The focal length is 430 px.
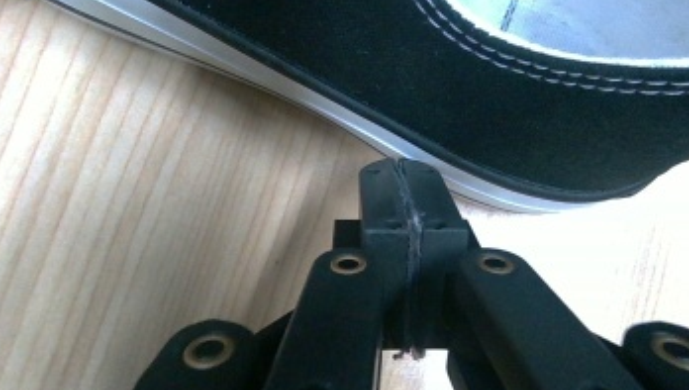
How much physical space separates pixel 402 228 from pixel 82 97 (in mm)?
101

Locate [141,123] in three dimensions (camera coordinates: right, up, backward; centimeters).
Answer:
(-5.7, 2.0, -12.2)

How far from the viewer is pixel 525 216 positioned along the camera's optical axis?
0.126 metres

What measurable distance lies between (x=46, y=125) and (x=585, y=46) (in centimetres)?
15.9

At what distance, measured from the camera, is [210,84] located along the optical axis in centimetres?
12.4

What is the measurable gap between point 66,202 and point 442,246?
103 millimetres

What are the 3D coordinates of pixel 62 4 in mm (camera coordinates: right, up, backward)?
(-70, 47, -107)

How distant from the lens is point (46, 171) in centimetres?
12.0

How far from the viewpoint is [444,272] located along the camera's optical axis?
0.262 feet

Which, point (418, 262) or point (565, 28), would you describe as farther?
point (565, 28)

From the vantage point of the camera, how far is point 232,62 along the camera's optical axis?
105 millimetres

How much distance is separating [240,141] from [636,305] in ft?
0.414

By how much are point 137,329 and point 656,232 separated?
153 mm

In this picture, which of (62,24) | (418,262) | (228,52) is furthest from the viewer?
(62,24)

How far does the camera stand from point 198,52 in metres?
0.106

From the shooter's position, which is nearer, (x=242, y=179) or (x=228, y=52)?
(x=228, y=52)

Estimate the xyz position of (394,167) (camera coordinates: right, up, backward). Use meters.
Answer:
(0.012, 0.006, -0.098)

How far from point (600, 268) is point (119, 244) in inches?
5.44

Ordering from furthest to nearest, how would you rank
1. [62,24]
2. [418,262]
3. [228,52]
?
1. [62,24]
2. [228,52]
3. [418,262]

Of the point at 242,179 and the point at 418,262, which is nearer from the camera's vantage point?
the point at 418,262

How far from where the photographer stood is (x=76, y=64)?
0.400ft

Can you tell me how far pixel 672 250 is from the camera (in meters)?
0.127

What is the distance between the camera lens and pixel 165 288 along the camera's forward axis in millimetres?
119
